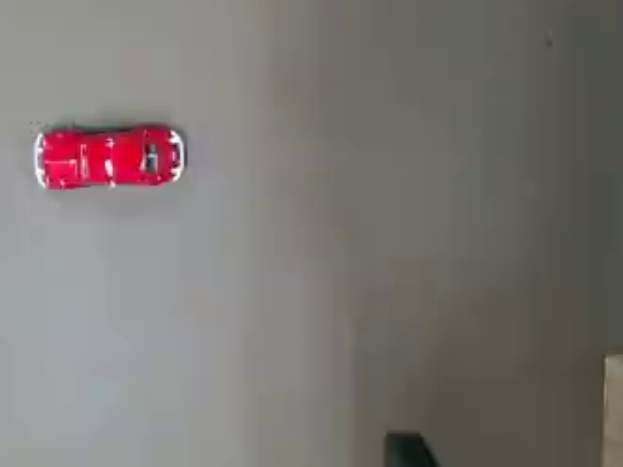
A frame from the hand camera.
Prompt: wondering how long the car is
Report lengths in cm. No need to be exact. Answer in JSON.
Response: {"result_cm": 12}

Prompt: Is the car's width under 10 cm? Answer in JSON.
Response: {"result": true}

